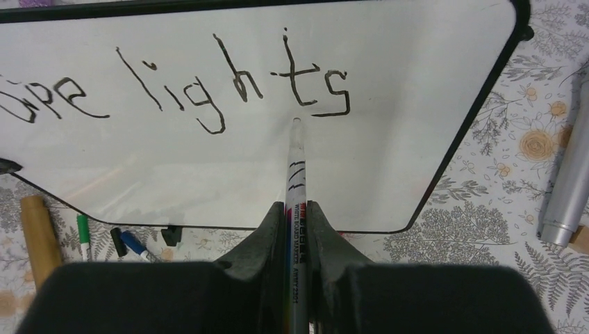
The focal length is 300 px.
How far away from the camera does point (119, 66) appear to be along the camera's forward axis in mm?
182

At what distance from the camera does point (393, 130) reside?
0.22 meters

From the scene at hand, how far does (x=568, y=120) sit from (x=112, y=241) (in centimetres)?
64.6

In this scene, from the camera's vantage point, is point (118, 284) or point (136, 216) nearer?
point (118, 284)

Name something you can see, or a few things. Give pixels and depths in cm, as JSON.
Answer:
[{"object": "silver cylinder", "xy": [565, 188], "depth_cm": 35.0}]

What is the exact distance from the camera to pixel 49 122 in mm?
231

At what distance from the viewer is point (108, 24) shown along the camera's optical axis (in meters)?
0.16

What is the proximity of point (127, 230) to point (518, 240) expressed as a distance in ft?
1.74

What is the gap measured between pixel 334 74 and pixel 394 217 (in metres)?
0.22

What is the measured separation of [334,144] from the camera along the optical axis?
24.0cm

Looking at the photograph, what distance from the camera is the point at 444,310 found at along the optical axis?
0.03m

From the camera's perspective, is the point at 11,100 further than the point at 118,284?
Yes

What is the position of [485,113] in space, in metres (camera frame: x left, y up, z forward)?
(-0.250, 0.076, 0.394)

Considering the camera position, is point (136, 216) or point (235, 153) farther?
point (136, 216)

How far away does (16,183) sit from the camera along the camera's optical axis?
46.9 cm

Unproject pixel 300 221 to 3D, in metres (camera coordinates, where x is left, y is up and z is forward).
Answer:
(-0.001, -0.019, 0.112)

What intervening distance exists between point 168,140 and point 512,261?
41.8 cm

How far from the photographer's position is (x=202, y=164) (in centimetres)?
27.1
